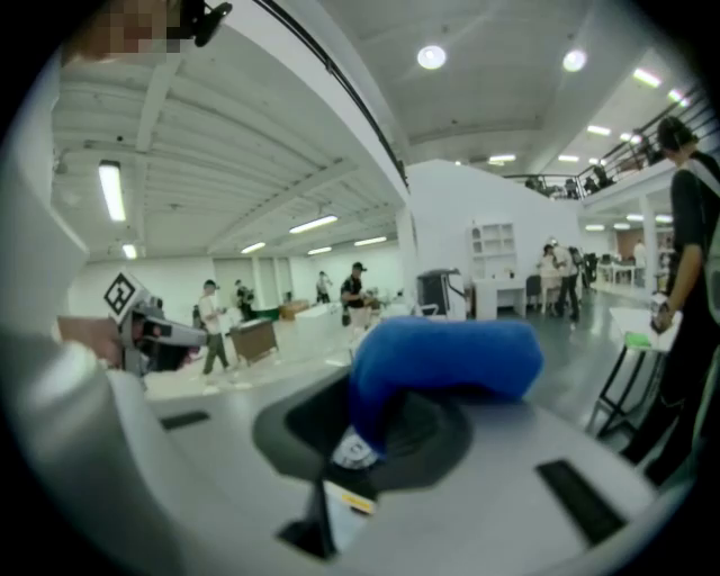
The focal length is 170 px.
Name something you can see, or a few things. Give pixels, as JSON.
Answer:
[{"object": "blue cloth", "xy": [446, 356]}]

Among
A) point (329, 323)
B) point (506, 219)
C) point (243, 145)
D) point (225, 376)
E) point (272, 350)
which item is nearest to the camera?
point (243, 145)

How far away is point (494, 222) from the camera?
288.1 centimetres

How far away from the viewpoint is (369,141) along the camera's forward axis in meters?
1.480

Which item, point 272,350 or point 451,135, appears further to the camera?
point 451,135

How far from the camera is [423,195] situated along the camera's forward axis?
137.72 inches

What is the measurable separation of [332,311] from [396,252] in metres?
3.175

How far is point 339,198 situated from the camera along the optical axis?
2.905 m

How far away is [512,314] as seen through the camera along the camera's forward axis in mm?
2719

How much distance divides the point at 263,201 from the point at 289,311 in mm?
4275

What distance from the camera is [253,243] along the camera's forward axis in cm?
445.9

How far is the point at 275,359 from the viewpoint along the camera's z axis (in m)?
2.961

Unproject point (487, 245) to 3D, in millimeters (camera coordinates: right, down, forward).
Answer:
(2445, -715, 2974)

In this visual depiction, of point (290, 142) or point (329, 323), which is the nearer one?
point (290, 142)

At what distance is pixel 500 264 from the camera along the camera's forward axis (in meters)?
2.902

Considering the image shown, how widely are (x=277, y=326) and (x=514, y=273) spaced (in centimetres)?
665.4

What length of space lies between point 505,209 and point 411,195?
83.67 inches

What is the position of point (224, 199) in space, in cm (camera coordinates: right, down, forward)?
(-216.6, -122.6, 192.8)
